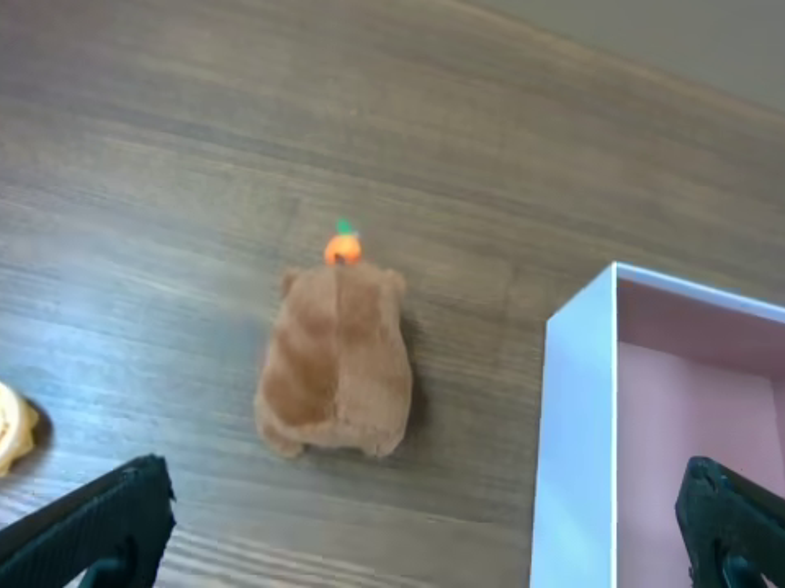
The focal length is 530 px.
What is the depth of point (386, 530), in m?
0.301
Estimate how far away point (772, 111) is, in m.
0.558
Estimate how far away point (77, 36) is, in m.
0.401
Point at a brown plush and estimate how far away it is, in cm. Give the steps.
Location: (334, 394)
Edges: (333, 267), (333, 446)
Size in the image = 446 - 267 = 179 px
Physical size ~ 9.1 cm
Depth = focal length * physical size / size in the image = 530 * 9.1 / 179 = 26.9 cm
